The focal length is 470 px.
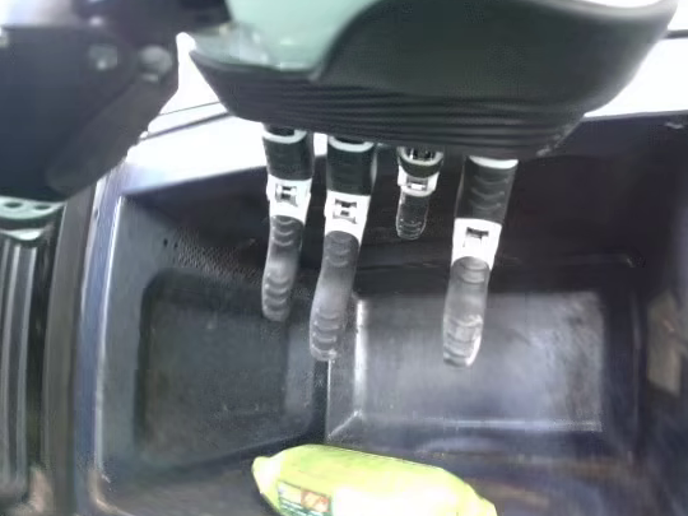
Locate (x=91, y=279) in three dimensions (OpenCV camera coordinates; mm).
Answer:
(-151, 14, 256)

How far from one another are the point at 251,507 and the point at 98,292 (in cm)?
15.5

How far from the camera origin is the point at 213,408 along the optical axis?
334 millimetres

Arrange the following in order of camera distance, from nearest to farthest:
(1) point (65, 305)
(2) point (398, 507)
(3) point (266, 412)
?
(2) point (398, 507) < (1) point (65, 305) < (3) point (266, 412)

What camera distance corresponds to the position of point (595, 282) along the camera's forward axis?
1.251 ft

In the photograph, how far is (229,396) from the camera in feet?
1.158

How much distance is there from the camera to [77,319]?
0.248 meters

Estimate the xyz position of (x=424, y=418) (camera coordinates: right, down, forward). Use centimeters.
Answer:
(7.7, 15.7, 43.4)

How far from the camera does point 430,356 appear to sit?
0.442 metres

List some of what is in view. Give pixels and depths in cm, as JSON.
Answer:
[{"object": "biscuit packet", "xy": [382, 503], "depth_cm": 20.4}]

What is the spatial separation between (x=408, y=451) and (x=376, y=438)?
34 mm

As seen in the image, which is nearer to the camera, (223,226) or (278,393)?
(223,226)

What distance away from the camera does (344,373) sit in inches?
18.10

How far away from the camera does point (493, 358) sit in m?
0.421

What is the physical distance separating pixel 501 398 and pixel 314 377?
0.177 meters

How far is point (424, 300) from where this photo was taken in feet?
1.478

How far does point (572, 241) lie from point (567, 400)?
15.4cm
